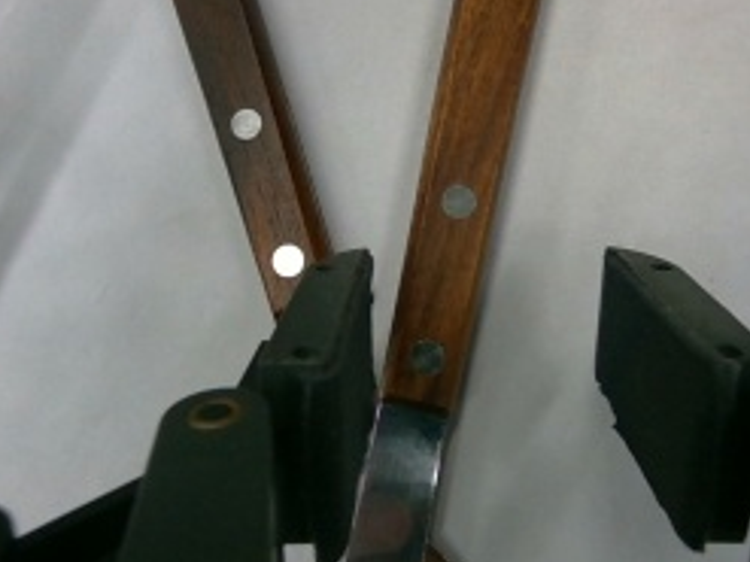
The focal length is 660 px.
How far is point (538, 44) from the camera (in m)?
0.128
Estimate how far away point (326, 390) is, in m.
0.070
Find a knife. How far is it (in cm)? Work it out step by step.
Position in the image: (481, 53)
Opposite edges: (406, 248), (484, 263)
Size in pixels = sqrt((484 - 406)**2 + (263 - 248)**2) = 79 px
Actual size ~ 1.4 cm
Depth = focal length * actual size / size in pixels = 660 * 1.4 / 79 = 11.7 cm
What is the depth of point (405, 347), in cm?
11.6
